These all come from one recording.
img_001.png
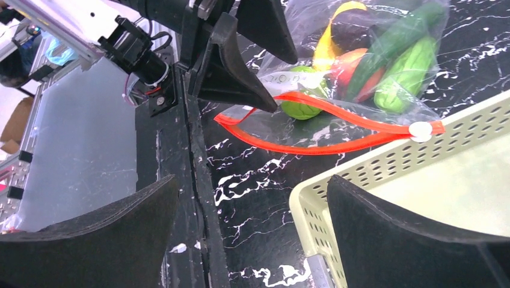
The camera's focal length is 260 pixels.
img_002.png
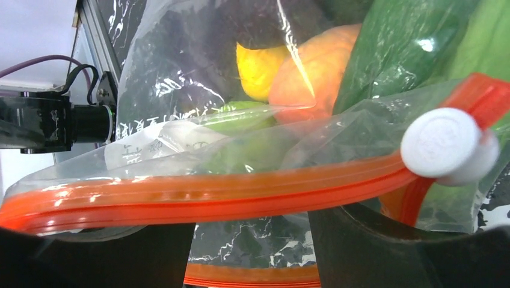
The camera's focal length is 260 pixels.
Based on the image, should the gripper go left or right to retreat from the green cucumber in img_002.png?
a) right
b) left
b)
